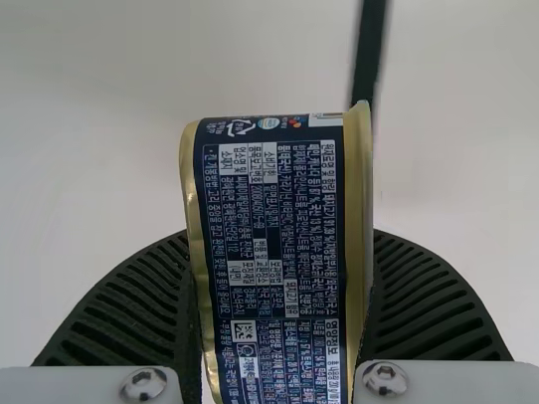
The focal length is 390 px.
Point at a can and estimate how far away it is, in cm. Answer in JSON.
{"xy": [278, 186], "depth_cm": 9.4}
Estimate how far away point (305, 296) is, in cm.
10.1
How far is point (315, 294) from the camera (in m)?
0.101
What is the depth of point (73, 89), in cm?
24.4
